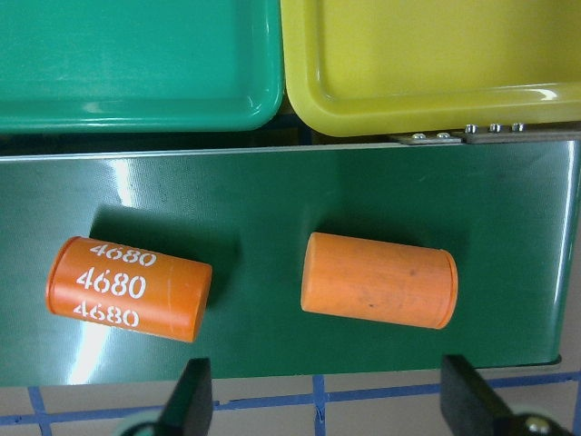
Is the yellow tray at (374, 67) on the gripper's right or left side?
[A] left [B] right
[B]
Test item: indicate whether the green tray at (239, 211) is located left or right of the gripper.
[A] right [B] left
[B]
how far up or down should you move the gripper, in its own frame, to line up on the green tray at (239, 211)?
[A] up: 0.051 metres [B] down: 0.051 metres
[A]
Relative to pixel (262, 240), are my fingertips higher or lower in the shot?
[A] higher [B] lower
[B]
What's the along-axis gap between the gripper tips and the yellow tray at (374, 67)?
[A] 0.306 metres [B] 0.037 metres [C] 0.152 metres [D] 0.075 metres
[C]
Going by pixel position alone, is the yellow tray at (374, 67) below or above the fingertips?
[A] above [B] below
[A]
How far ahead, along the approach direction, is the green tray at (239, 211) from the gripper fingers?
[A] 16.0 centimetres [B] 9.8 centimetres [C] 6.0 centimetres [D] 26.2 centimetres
[B]
